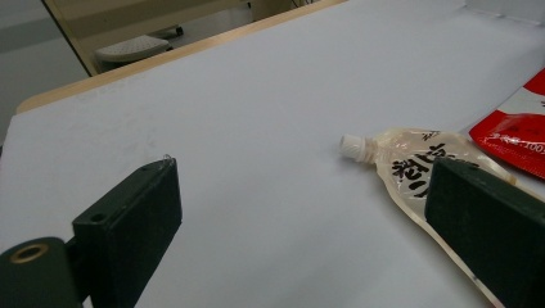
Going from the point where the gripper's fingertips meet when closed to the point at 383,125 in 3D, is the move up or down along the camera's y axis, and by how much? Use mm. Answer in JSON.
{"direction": "up", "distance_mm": 34}

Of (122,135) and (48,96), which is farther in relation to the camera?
(48,96)

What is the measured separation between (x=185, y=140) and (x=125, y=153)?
0.058 metres

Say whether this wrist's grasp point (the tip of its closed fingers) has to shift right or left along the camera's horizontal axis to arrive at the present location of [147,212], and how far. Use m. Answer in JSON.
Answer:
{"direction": "left", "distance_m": 0.043}

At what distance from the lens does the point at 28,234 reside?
20.8 centimetres

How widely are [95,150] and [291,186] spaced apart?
0.643 feet

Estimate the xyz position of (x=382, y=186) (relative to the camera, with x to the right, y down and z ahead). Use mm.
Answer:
(82, 25, 210)

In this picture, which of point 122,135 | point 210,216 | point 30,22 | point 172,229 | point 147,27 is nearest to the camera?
point 172,229

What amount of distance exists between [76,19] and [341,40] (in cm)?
120.9

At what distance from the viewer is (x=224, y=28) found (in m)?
2.006

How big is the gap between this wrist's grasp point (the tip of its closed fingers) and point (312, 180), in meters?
0.110

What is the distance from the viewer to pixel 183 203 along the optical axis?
0.710 feet

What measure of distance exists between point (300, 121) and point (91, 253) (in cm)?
22.9

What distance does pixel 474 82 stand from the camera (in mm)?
291

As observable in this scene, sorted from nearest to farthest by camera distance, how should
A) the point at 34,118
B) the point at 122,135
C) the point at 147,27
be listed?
1. the point at 122,135
2. the point at 34,118
3. the point at 147,27

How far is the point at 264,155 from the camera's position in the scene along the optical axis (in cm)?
24.5

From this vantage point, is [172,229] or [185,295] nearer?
[172,229]

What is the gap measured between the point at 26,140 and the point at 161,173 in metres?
0.308

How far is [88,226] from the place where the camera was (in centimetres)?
6.0

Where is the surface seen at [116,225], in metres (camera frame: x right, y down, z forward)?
(-0.035, 0.016, 0.062)

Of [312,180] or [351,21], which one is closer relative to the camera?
[312,180]

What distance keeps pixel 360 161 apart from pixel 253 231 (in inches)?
3.88

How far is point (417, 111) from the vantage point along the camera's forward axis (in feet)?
0.879

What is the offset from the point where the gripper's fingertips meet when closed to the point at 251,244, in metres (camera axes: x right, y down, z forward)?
(-0.024, 0.053, 0.074)

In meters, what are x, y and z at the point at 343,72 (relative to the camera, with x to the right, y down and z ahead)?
(0.084, -0.096, 0.329)

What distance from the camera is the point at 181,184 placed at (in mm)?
231

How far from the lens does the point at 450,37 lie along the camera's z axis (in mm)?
367
